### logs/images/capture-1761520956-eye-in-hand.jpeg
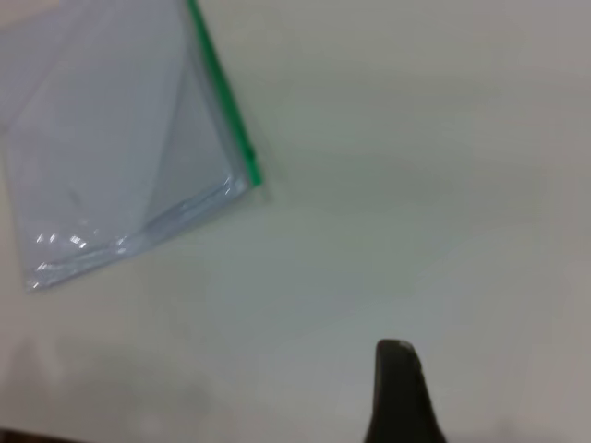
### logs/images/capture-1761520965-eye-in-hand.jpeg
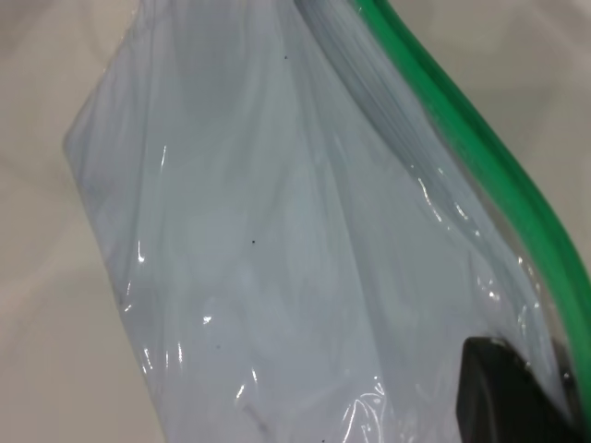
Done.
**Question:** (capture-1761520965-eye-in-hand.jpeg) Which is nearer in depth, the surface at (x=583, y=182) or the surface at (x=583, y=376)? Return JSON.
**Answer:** {"result": "surface at (x=583, y=376)"}

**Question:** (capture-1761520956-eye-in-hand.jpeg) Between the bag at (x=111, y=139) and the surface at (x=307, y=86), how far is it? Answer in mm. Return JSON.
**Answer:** {"result_mm": 196}

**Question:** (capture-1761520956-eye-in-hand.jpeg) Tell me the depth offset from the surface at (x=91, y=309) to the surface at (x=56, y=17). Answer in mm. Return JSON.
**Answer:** {"result_mm": 120}

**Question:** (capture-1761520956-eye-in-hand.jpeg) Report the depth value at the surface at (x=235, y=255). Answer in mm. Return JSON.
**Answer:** {"result_mm": 481}

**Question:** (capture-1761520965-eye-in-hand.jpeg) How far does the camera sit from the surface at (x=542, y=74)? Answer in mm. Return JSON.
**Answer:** {"result_mm": 235}

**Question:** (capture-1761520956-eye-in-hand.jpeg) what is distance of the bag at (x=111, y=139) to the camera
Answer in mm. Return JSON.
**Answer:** {"result_mm": 544}

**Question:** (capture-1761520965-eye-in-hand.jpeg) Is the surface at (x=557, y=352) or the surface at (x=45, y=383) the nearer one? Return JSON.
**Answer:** {"result": "surface at (x=557, y=352)"}

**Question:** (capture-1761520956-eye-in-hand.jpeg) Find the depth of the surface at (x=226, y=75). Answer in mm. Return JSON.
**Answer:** {"result_mm": 541}

